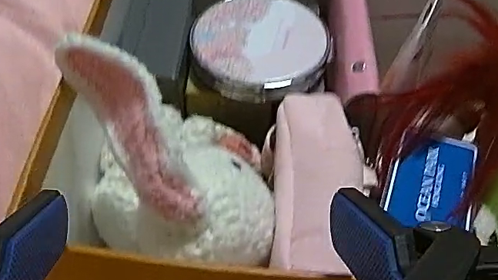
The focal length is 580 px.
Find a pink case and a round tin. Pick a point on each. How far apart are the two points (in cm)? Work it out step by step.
Pink case: at (352, 35), depth ≈ 27.8 cm
Round tin: at (259, 38), depth ≈ 28.7 cm
Difference in the image plane ≈ 4.5 cm
Depth difference = 28.7 − 27.8 = 0.9 cm
Total distance = √(difference in the image plane² + depth difference²) = √(4.5² + 0.9²) = 4.6 cm
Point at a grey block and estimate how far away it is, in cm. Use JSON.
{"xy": [164, 29], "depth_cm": 29.0}
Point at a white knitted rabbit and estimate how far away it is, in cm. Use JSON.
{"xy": [183, 188], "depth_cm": 18.1}
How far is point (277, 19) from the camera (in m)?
0.298
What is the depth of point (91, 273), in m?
0.168
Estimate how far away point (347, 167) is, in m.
0.211
